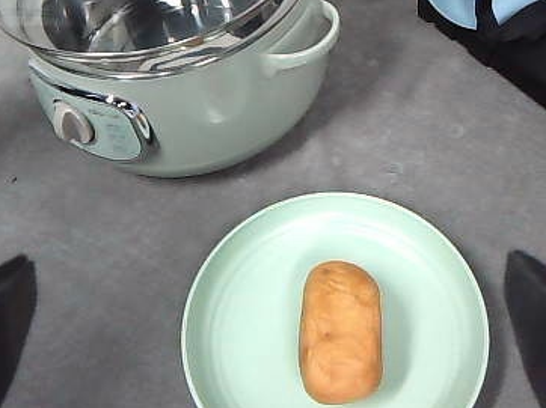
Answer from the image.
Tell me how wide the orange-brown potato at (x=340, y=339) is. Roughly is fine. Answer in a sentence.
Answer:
The physical width of the orange-brown potato at (x=340, y=339) comes out to 0.05 m.
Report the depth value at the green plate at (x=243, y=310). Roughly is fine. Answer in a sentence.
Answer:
As far as I can tell, the green plate at (x=243, y=310) is 0.48 m from the camera.
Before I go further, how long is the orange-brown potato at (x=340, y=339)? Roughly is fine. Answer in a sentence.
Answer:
The longest visible dimension of the orange-brown potato at (x=340, y=339) is 0.09 m.
